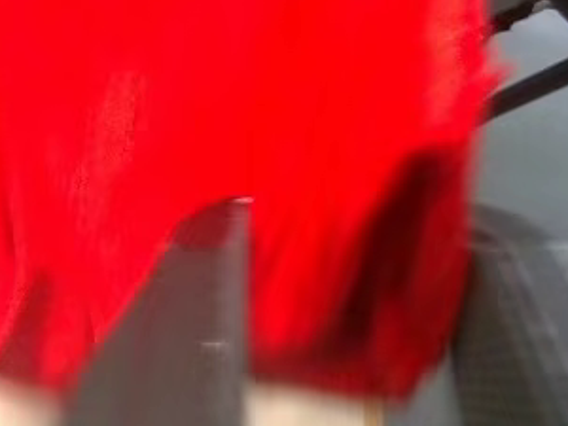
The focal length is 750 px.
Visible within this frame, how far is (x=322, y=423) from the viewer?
100 millimetres

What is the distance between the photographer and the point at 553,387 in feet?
0.21

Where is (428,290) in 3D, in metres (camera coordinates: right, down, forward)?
(0.015, 0.008, 0.079)

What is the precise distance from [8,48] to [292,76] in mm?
47

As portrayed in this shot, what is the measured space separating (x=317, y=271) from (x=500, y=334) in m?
0.02

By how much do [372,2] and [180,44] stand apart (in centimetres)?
3.0

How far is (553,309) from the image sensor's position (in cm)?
7.0

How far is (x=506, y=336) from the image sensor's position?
0.07 m

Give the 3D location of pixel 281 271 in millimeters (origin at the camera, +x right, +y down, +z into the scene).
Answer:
(-1, 7, 92)

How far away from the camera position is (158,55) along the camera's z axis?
0.10 metres

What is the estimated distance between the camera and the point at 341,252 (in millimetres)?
86

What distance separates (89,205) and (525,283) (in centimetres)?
6.0

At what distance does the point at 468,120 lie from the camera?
7.9 centimetres

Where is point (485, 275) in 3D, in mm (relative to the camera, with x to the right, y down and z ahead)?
(20, 6, 75)

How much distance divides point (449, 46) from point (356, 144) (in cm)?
1.5

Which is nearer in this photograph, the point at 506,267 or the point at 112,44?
the point at 506,267

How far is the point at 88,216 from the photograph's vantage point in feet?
0.34

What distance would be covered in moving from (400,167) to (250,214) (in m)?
0.02

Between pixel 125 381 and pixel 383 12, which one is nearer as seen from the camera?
pixel 125 381

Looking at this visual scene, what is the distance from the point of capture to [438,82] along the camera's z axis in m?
0.08
